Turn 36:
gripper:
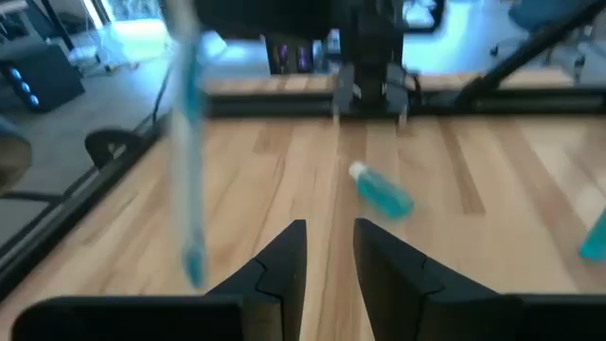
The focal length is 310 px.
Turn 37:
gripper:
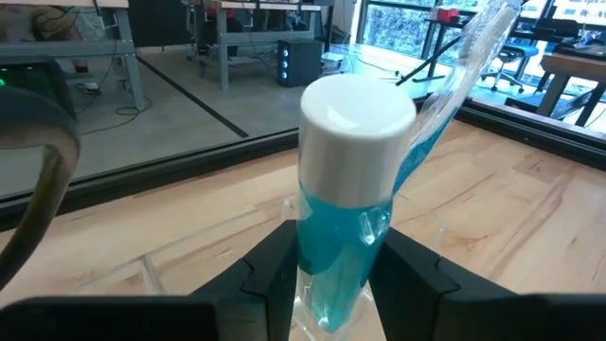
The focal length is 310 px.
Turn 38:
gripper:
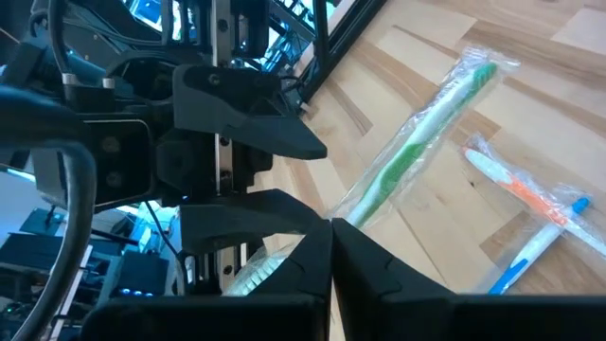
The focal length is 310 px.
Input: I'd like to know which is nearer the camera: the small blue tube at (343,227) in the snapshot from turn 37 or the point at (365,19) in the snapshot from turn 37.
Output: The small blue tube at (343,227) in the snapshot from turn 37
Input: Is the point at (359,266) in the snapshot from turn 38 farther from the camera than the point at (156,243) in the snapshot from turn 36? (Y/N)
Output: N
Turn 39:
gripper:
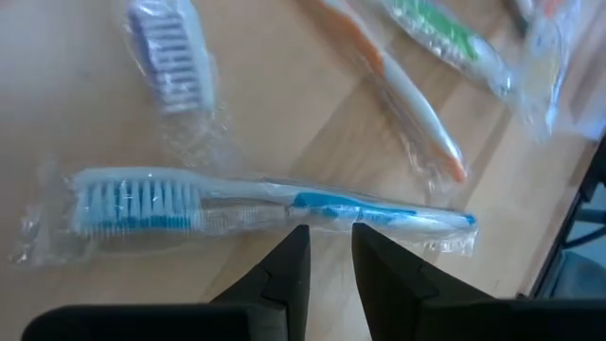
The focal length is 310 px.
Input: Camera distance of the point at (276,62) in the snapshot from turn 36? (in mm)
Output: Around 2197 mm
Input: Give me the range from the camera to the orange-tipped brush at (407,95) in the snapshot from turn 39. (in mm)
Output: Around 132 mm
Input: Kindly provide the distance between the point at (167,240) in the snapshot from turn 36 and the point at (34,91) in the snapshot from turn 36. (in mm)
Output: Around 3267 mm
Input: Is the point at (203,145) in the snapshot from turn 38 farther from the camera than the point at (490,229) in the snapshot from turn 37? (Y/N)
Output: N
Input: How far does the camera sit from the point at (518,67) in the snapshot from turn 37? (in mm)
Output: Around 3478 mm
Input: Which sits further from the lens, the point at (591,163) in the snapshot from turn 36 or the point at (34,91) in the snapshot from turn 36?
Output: The point at (34,91) in the snapshot from turn 36
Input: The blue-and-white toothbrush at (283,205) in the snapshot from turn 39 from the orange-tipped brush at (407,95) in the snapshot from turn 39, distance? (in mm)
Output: Around 73 mm
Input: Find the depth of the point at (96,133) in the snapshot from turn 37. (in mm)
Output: Around 2185 mm
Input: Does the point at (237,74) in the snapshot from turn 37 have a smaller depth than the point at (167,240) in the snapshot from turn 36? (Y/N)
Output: N
